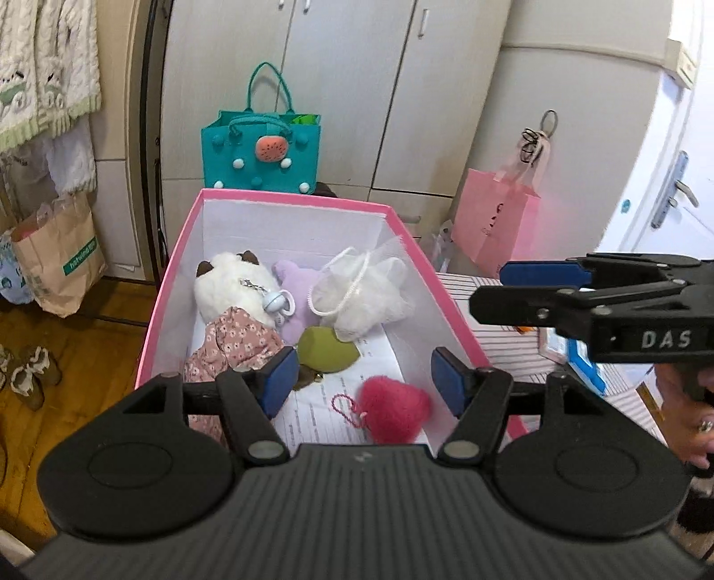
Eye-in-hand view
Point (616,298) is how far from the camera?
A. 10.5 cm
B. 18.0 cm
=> A. 10.5 cm
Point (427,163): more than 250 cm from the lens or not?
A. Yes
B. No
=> B. No
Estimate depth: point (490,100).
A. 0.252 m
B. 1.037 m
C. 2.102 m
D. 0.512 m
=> B. 1.037 m
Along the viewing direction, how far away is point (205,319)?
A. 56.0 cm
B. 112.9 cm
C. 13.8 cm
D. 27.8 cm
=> D. 27.8 cm
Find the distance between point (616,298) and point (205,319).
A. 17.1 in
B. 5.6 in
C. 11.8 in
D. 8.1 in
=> C. 11.8 in
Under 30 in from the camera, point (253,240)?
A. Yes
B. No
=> A. Yes
